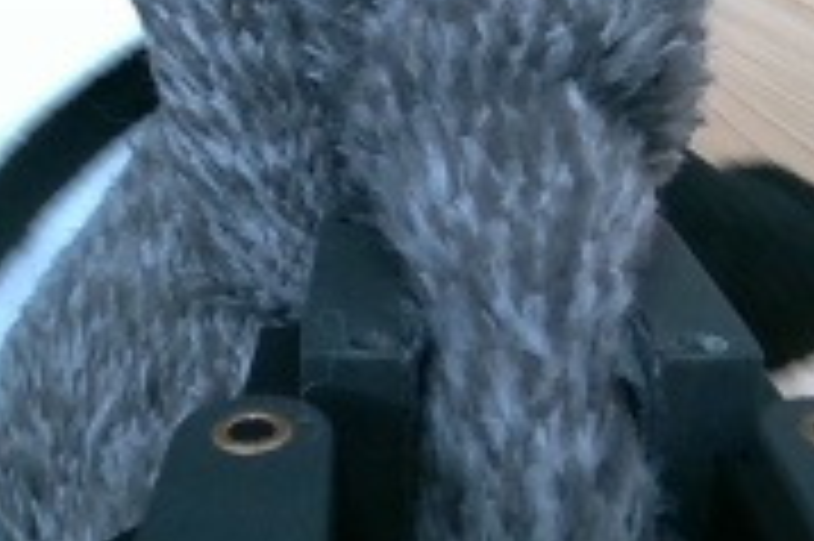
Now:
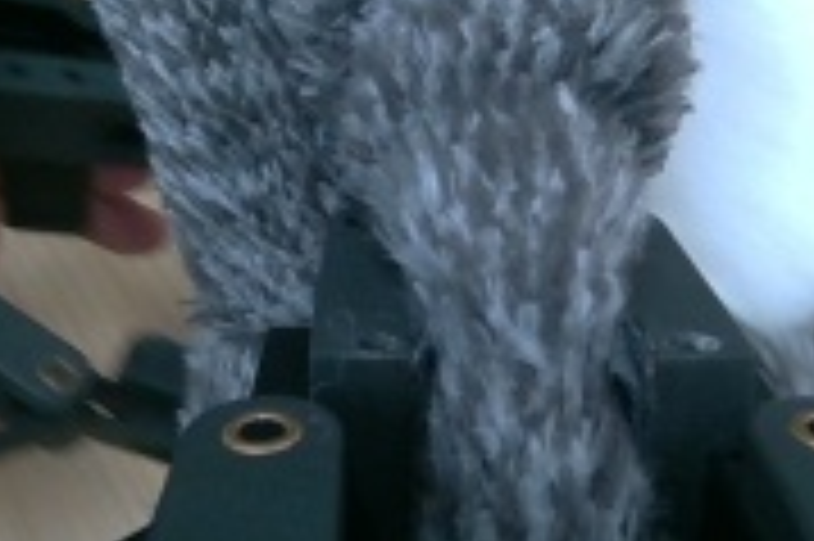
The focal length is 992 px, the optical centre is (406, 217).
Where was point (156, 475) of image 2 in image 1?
out of view
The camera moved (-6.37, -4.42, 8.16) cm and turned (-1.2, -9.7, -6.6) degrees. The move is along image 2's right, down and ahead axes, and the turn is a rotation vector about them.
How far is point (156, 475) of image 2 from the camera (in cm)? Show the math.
In image 1: out of view, so can't triangulate
Depth by eye: about 24.3 cm
